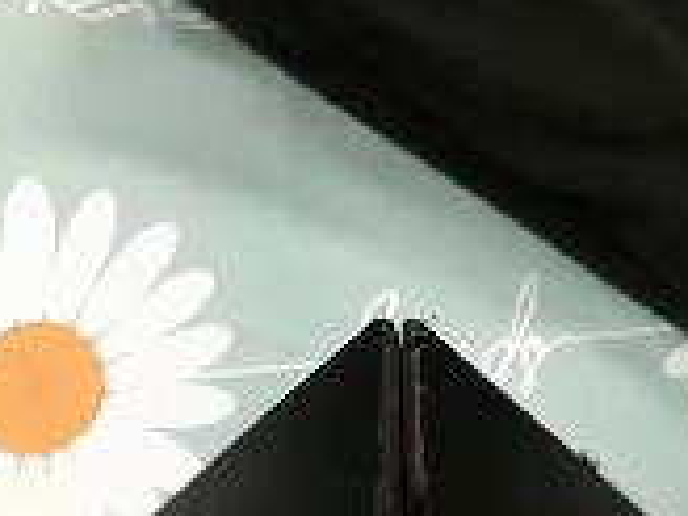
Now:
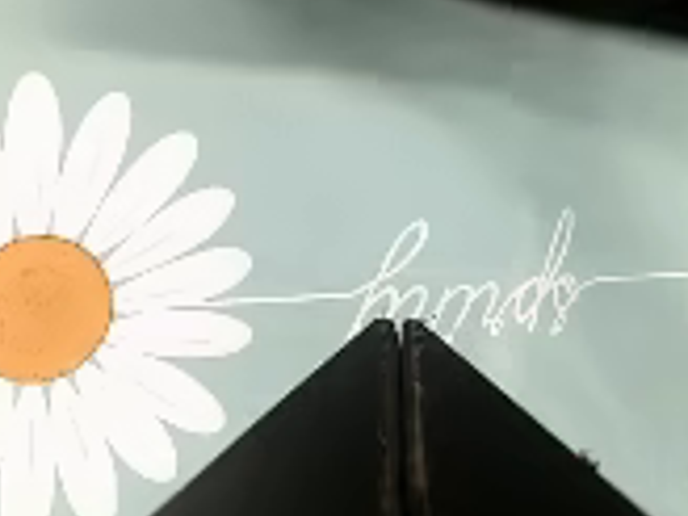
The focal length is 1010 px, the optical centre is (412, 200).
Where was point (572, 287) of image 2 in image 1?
[540, 347]
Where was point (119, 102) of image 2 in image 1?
[105, 199]
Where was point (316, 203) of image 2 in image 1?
[290, 280]
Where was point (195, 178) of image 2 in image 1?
[177, 262]
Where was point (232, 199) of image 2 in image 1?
[212, 281]
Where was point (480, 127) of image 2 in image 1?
[441, 203]
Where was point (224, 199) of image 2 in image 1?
[204, 281]
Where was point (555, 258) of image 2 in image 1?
[522, 320]
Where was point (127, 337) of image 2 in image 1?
[118, 411]
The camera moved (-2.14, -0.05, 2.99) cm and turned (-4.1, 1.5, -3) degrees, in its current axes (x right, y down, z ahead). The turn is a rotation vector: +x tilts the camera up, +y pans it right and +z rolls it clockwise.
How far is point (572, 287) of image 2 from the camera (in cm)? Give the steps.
In image 1: (540, 347)
Lens distortion: small
With the camera's turn undone = (540, 347) rotated by (4.1, -1.5, 3) degrees = (506, 279)
Parallax in x = 506 - 572 = -66 px
Pixels from centre = 506 - 412 = 94 px
Depth = (focal length * move right - pixels from centre * move ahead) / parallax = (1010 * (-2.14) - 94 * 2.99) / (-66) = (-2161.4 - 281.06) / (-66) = -2442.46 / (-66) = 37.0 cm
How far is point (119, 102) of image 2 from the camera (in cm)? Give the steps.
In image 1: (105, 199)
Lens distortion: small
With the camera's turn undone = (105, 199) rotated by (4.1, -1.5, 3) degrees = (77, 109)
Parallax in x = 77 - 119 = -42 px
Pixels from centre = 77 - 412 = -335 px
Depth = (focal length * move right - pixels from centre * move ahead) / parallax = (1010 * (-2.14) - (-335) * 2.99) / (-42) = (-2161.4 - (-1001.65)) / (-42) = -1159.75 / (-42) = 27.6 cm
